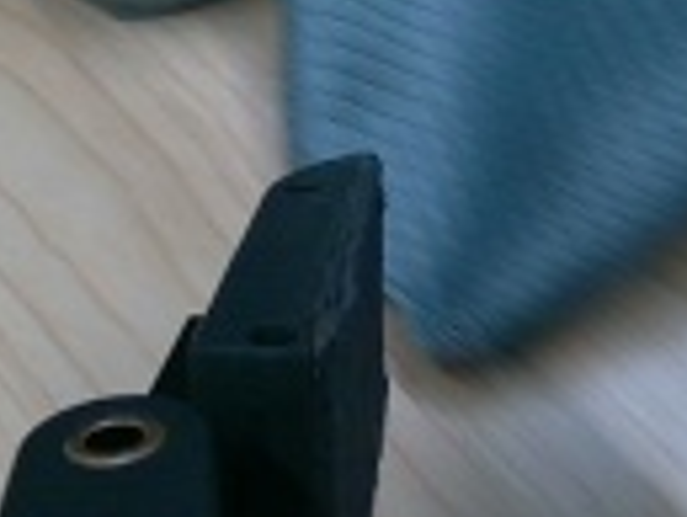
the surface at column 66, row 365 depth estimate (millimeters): 137
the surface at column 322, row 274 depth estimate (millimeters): 82
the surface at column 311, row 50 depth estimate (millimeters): 145
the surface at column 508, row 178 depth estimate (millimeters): 133
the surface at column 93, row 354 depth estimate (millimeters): 137
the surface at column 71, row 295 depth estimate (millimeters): 141
